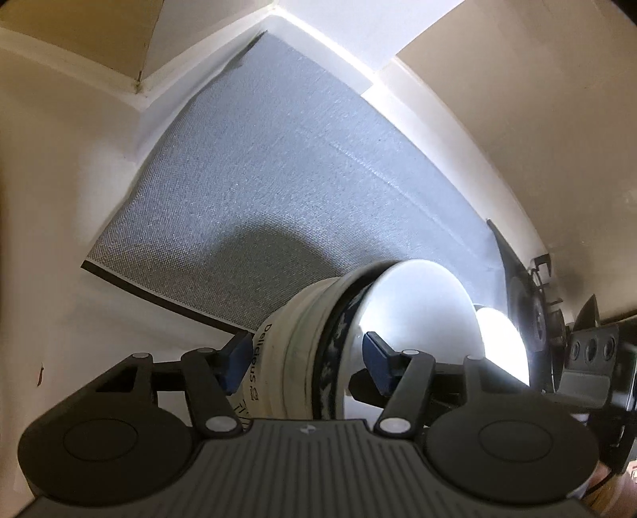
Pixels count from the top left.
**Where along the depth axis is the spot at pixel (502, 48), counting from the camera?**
0.275 metres

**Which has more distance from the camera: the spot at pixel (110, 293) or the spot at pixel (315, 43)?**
The spot at pixel (315, 43)

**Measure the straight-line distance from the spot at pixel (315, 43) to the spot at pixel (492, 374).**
0.320 metres

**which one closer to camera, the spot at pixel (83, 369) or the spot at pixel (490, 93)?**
The spot at pixel (83, 369)

